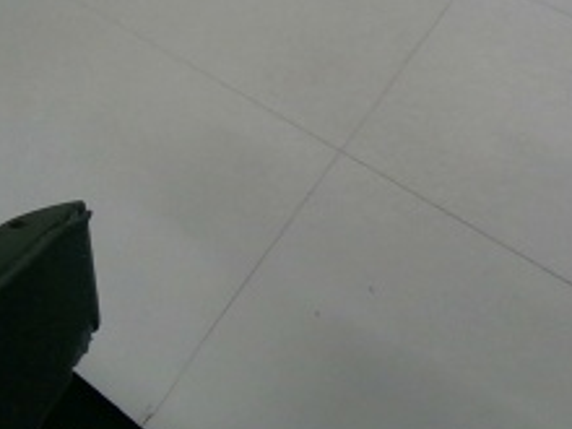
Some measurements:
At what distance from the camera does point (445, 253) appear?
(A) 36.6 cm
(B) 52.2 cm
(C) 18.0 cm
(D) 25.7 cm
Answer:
C
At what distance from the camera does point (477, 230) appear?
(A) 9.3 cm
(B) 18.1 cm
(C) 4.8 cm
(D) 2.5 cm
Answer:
B
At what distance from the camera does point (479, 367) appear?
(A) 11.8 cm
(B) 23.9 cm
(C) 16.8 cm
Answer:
C
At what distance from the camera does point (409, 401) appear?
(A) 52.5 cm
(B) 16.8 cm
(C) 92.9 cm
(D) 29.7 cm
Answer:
B
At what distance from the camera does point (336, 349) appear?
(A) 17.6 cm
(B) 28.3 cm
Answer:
A
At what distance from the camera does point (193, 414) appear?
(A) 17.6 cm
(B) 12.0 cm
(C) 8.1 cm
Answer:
A
